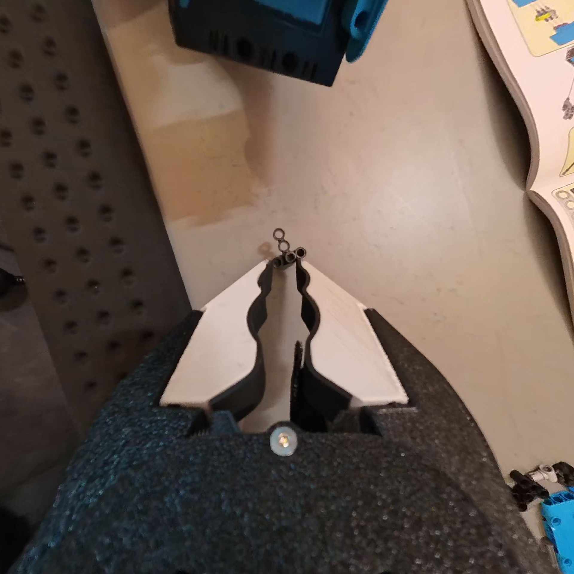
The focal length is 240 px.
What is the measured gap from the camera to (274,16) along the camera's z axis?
7.2 centimetres

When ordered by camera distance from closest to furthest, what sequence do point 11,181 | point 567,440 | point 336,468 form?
1. point 336,468
2. point 11,181
3. point 567,440

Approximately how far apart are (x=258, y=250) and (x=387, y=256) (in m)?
0.094

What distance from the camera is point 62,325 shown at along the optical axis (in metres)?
0.161

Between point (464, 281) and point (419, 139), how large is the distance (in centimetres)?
10.7

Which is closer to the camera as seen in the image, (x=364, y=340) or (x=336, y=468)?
(x=336, y=468)

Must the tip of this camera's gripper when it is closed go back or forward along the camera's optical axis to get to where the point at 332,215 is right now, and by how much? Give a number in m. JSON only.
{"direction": "forward", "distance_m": 0.023}

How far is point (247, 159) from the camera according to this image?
0.174 meters

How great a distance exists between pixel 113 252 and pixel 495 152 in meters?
0.272

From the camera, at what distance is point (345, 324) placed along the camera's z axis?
0.287ft

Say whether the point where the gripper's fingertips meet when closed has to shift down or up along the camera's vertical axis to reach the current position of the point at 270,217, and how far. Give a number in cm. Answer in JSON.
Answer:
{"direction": "up", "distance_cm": 3.6}

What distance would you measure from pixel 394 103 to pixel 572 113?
0.351ft

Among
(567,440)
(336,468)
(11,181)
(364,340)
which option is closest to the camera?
(336,468)

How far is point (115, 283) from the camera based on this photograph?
159 mm

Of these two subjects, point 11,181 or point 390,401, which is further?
point 11,181

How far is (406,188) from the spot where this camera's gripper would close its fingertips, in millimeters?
105

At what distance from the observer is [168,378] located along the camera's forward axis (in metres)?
0.069

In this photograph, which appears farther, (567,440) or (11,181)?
(567,440)

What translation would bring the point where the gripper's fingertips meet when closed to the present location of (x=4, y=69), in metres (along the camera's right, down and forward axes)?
(-0.178, -0.123, 0.000)

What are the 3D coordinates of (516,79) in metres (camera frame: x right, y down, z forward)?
(0.148, -0.134, 0.155)

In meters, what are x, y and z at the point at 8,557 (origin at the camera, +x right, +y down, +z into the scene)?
(-0.199, 0.194, 0.172)

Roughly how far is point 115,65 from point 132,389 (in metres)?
0.228

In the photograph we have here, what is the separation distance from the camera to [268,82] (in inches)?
6.73

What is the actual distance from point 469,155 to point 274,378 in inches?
8.40

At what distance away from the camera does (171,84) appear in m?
0.172

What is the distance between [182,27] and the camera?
0.227ft

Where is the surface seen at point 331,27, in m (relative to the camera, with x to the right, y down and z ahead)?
(0.015, -0.084, 0.078)
